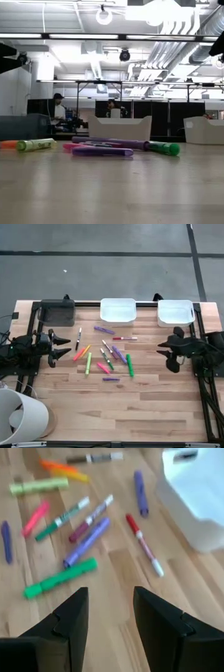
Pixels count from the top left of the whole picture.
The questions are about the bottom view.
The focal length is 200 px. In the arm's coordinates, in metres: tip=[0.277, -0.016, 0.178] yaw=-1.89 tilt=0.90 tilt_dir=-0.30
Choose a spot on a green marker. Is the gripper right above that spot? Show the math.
Green marker: at (60, 578)
Going straight down, the gripper lands at: (104, 646)
Error right in the image ≈ -0.065 m
Error up in the image ≈ 0.094 m
Image right, in the arm's axes = (cos(yaw), sin(yaw)) = (cos(-1.89), sin(-1.89)) = (-0.314, -0.949)
Image up, in the arm's axes = (-sin(yaw), cos(yaw)) = (0.949, -0.314)
Move = error right × image right + error up × image up = -0.065 × (-0.314, -0.949) + 0.094 × (0.949, -0.314) = (0.110, 0.032) m
Target = tip + move = (0.277, -0.016) + (0.110, 0.032) = (0.387, 0.016) m
Length of the move = √(0.110² + 0.032²) = 0.115 m
Lined up (within 0.02 m)? 0.115 ≥ 0.02, so no
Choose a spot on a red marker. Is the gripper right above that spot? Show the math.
Red marker: at (144, 544)
Going straight down, the gripper lands at: (104, 646)
Error right in the image ≈ 0.073 m
Error up in the image ≈ 0.167 m
Image right, in the arm's axes = (cos(yaw), sin(yaw)) = (cos(-1.89), sin(-1.89)) = (-0.314, -0.949)
Image up, in the arm's axes = (-sin(yaw), cos(yaw)) = (0.949, -0.314)
Move = error right × image right + error up × image up = 0.073 × (-0.314, -0.949) + 0.167 × (0.949, -0.314) = (0.136, -0.122) m
Target = tip + move = (0.277, -0.016) + (0.136, -0.122) = (0.413, -0.138) m
Length of the move = √(0.136² + (-0.122)²) = 0.183 m
Lined up (within 0.02 m)? 0.183 ≥ 0.02, so no
